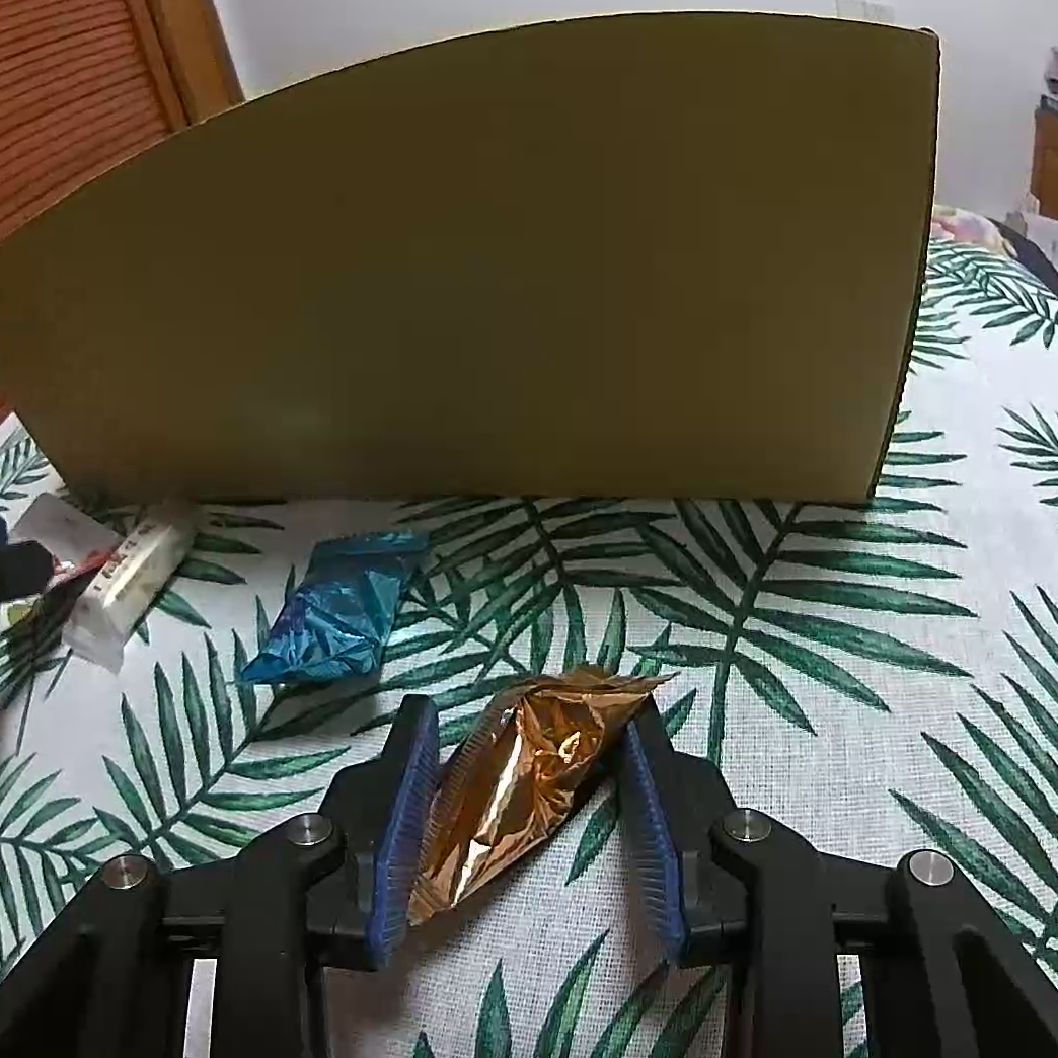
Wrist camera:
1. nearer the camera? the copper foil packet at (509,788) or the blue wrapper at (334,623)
The copper foil packet
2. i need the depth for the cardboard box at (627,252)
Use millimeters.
114 millimeters
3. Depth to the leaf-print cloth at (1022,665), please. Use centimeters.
11.3 centimeters
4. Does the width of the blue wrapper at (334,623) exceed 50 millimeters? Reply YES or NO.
NO
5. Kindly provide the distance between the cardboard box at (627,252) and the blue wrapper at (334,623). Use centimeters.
10.1 centimeters
